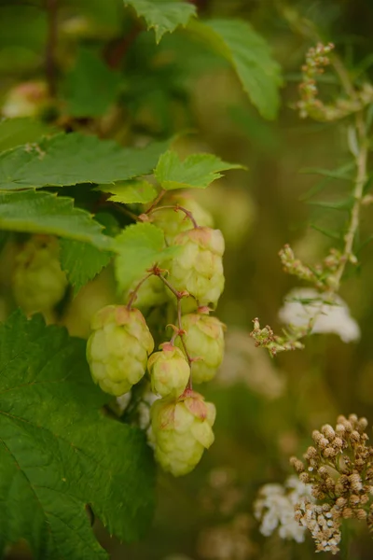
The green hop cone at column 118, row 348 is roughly 2.2 cm across.
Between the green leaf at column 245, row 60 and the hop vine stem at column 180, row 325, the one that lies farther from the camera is the green leaf.
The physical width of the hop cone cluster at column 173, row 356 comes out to 4.4 cm.
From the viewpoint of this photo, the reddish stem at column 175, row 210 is 31.5 cm away.
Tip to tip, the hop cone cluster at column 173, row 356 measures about 9.0 cm.
